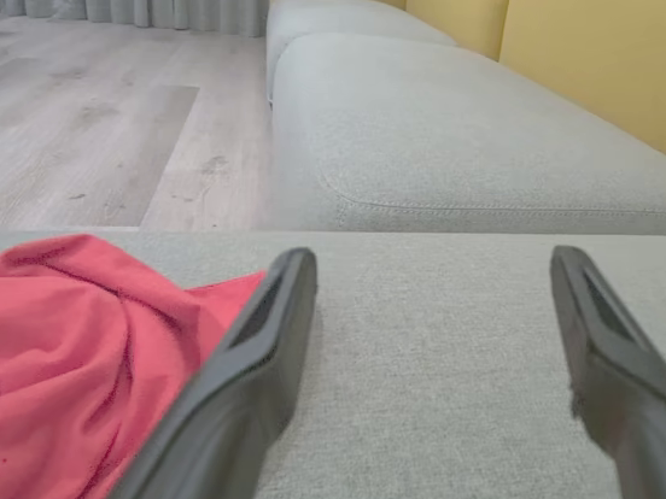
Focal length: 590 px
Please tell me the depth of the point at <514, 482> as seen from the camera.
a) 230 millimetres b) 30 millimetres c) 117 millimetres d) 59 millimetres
a) 230 millimetres
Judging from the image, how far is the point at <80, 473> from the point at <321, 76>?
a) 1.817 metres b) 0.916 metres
b) 0.916 metres
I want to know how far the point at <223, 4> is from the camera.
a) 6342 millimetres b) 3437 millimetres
b) 3437 millimetres
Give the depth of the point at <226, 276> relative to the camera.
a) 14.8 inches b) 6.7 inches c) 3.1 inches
a) 14.8 inches
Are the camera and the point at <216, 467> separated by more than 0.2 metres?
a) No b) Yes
a) No
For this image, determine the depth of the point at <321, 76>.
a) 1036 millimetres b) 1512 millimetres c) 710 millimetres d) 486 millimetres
a) 1036 millimetres
